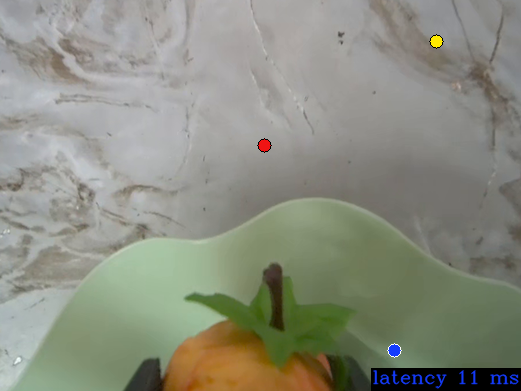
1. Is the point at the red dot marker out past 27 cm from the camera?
no
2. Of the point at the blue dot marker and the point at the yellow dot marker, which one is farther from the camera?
point at the yellow dot marker
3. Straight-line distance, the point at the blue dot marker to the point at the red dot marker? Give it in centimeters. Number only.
10.4
